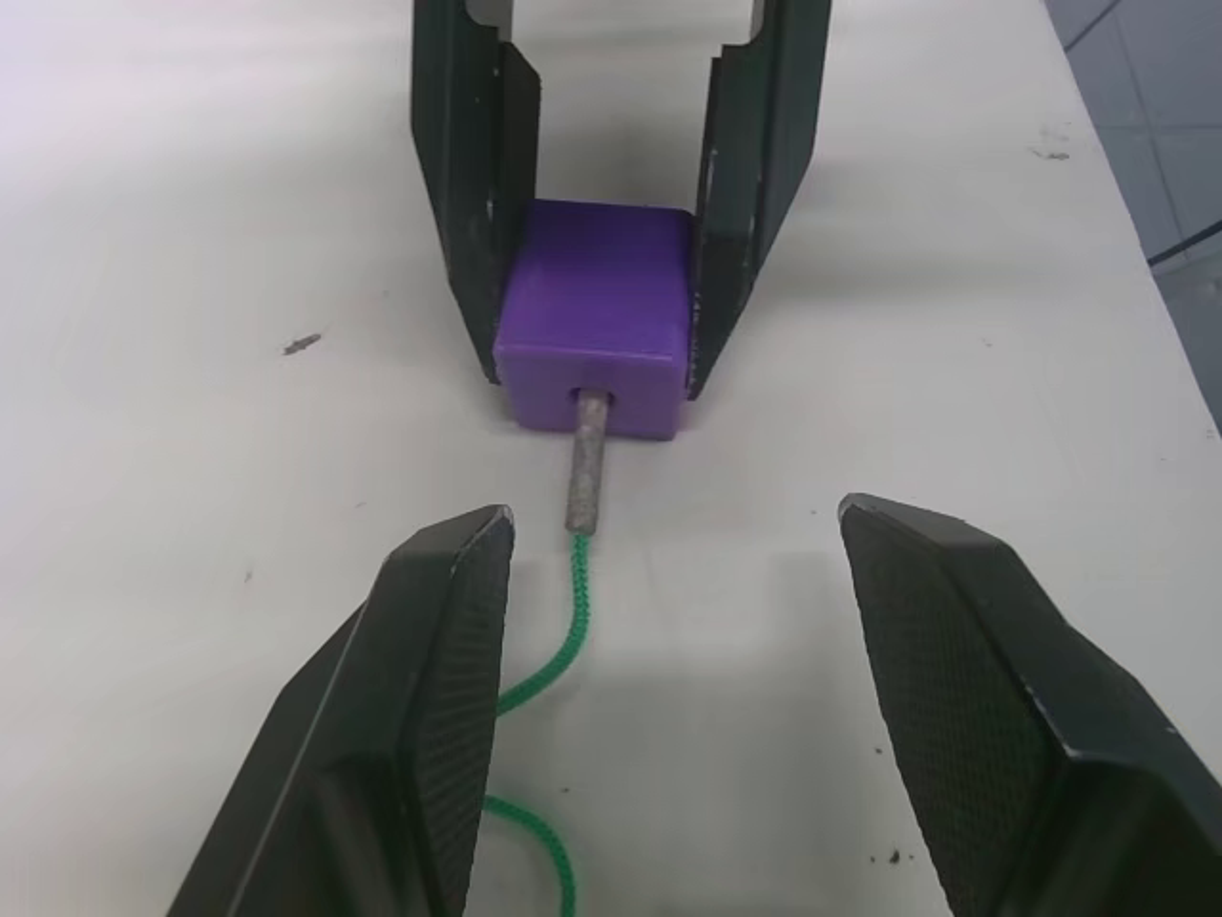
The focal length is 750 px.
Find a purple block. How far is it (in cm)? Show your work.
Location: (596, 316)
Opposite edges: (503, 311), (688, 325)
Size in pixels = √((688 - 503)² + (325 - 311)²) = 186 px
Actual size ≈ 2.8 cm
Depth = focal length · actual size / size in pixels = 750 · 2.8 / 186 = 11.3 cm
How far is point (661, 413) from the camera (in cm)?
12.3
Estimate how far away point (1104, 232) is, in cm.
15.1
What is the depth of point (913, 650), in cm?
7.8
